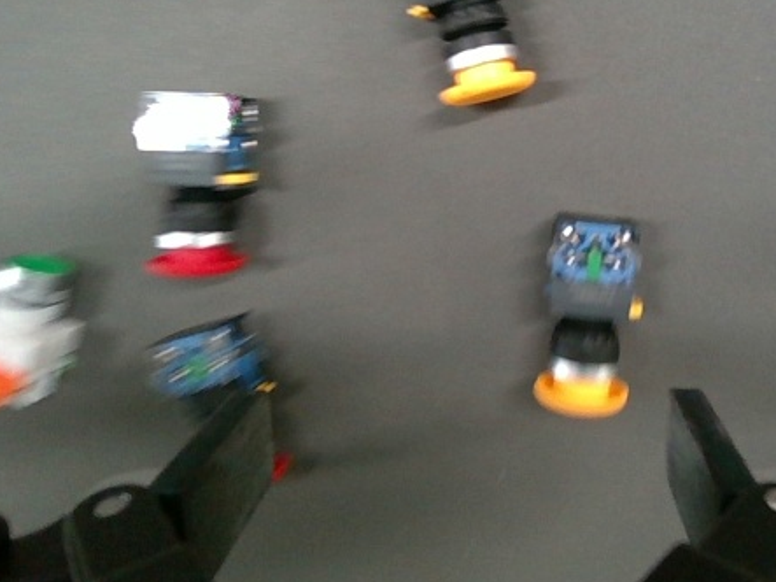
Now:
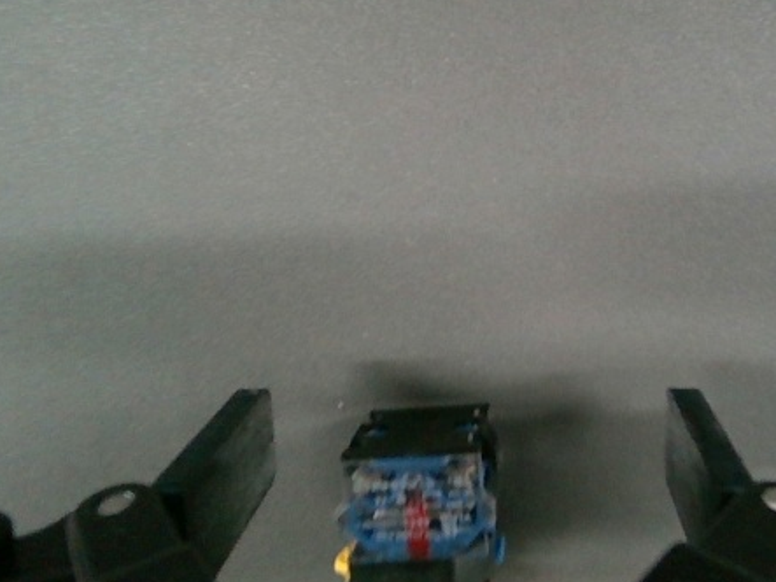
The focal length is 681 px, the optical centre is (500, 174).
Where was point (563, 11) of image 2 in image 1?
out of view
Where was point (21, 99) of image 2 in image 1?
out of view
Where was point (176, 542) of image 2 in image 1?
on the gripper
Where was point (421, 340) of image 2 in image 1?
out of view
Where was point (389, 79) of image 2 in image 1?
out of view
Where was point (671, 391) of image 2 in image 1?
on the gripper
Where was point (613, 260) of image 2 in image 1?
out of view
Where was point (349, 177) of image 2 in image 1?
out of view
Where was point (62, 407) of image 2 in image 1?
out of view
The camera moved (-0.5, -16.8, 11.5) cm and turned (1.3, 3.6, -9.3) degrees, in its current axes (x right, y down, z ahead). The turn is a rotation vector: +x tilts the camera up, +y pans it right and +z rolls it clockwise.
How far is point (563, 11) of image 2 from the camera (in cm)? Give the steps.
In image 1: out of view, so can't triangulate
Estimated depth ≈ 17.1 cm
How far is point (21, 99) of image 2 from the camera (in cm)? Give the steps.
In image 1: out of view, so can't triangulate
Estimated depth ≈ 17.6 cm
